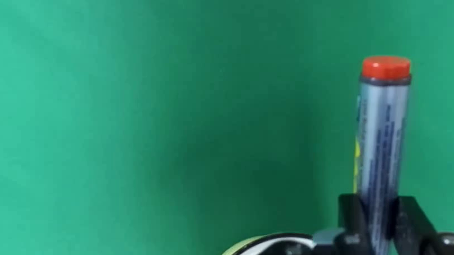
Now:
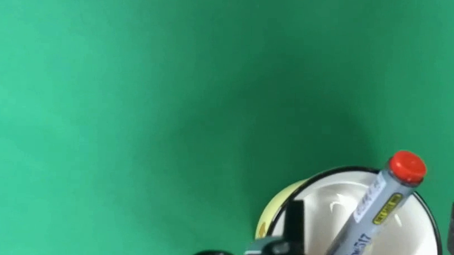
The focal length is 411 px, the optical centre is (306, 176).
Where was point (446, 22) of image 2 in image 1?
hidden
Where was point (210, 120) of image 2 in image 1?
[168, 175]
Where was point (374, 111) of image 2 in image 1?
[327, 173]
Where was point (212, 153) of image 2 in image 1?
[167, 207]
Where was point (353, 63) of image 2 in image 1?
[310, 127]
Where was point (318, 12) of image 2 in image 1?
[278, 79]
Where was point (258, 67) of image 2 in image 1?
[218, 127]
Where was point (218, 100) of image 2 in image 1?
[177, 157]
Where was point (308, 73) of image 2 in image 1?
[266, 134]
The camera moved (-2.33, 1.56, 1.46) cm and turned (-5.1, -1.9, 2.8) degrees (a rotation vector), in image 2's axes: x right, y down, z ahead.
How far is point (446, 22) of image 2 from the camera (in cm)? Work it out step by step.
Same point in image 1: hidden, so can't triangulate
Depth by eye ≈ 31.8 cm
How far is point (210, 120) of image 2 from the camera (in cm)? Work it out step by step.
Same point in image 1: (168, 175)
Lens distortion: small
Without the rotation = (168, 175) rotated by (5.1, 1.9, -2.8) degrees = (182, 145)
Parallax in x = 182 - 210 = -28 px
Pixels from centre = 182 - 306 = -124 px
Depth = (focal length × move right - pixels from centre × move ahead) / parallax = (411 × (-2.33) - (-124) × 1.46) / (-28) = (-957.63 - (-181.04)) / (-28) = -776.59 / (-28) = 27.7 cm
